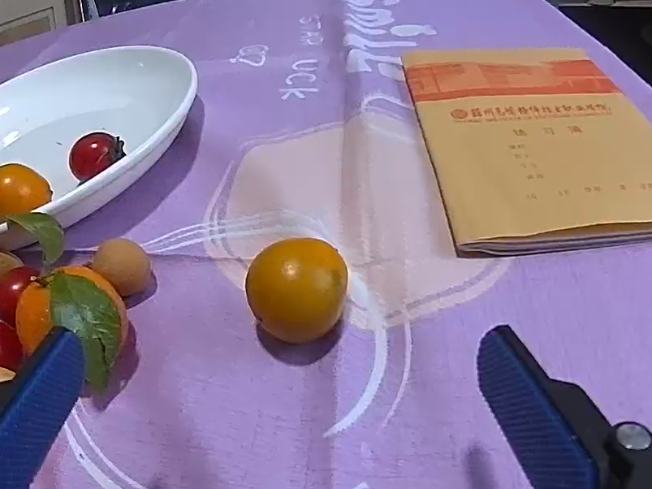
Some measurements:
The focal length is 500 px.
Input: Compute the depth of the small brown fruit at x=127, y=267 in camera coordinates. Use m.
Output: Approximately 0.207 m
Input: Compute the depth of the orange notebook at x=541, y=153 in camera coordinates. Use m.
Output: Approximately 0.241 m
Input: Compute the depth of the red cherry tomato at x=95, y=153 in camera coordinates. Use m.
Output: Approximately 0.265 m
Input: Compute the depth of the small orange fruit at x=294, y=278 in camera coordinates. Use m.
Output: Approximately 0.170 m
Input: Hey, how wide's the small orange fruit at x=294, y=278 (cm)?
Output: Approximately 3.5 cm
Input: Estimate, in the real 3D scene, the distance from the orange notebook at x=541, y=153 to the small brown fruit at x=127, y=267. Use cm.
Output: Approximately 21.6 cm
